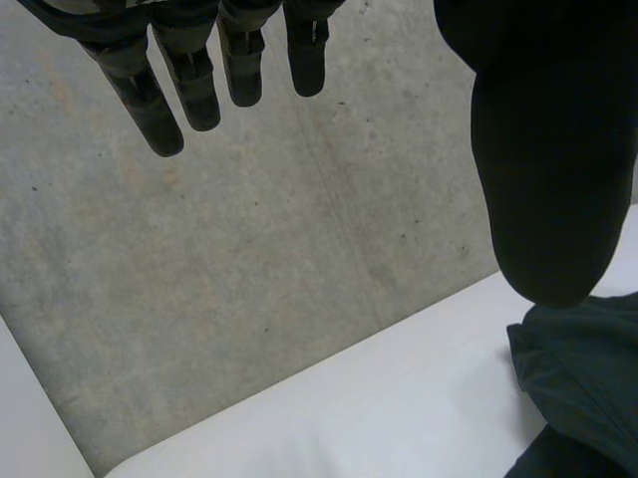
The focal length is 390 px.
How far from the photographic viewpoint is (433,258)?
0.779 m

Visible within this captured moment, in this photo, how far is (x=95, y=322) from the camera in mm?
643

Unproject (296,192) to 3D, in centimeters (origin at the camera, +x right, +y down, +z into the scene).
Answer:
(-4.2, -8.9, 70.3)

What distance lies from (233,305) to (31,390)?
0.328 metres

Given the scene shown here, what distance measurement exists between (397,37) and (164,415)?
2.629 feet

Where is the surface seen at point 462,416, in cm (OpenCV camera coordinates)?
(16.6, 20.5, 45.5)

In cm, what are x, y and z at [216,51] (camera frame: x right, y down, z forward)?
(-17.1, -31.8, 64.6)

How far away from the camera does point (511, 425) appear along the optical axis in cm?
41.2

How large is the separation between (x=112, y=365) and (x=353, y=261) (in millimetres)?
456

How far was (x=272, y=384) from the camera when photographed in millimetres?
720

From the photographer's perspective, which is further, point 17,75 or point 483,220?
point 483,220

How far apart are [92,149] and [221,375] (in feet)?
1.436

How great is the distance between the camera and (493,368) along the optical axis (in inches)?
20.34

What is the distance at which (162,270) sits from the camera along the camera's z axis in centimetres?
66.1

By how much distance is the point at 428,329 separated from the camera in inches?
27.25

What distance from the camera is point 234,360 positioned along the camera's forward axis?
70.2cm

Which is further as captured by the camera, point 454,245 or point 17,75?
point 454,245

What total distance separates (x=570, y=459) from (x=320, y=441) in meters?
0.286

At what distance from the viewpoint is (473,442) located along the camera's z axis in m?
0.413

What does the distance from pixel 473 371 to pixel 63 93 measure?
73.5 cm
